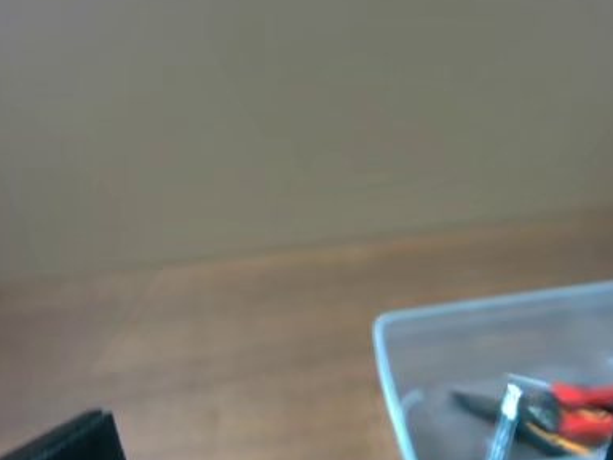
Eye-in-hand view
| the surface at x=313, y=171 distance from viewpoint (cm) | 73 |
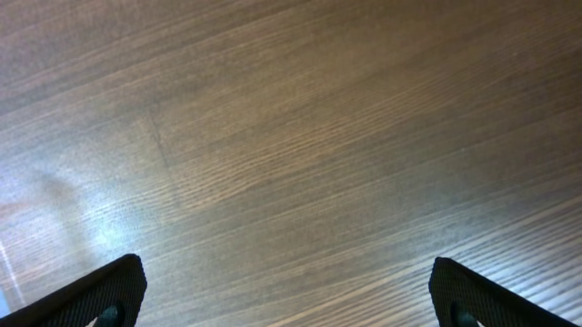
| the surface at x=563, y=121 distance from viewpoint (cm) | 26 |
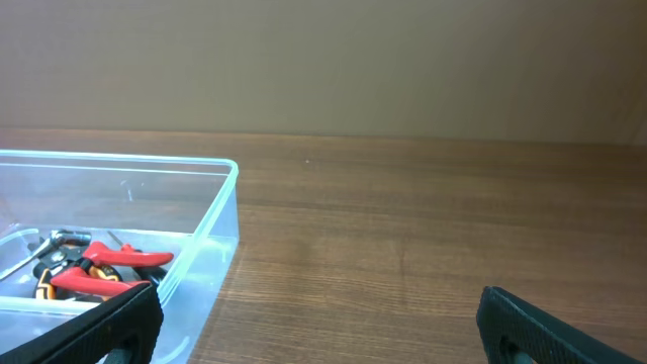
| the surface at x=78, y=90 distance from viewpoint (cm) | 63 |
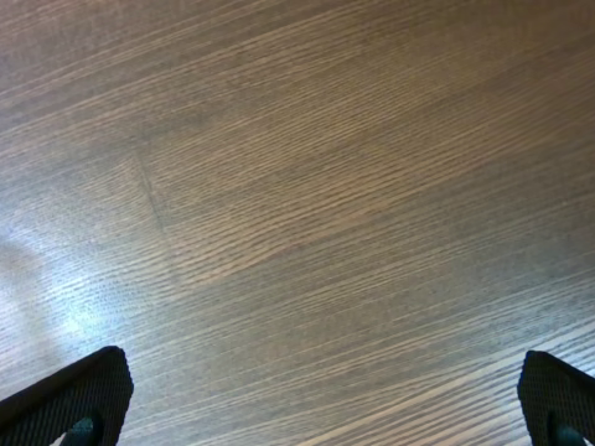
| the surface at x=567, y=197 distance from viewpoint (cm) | 25 |
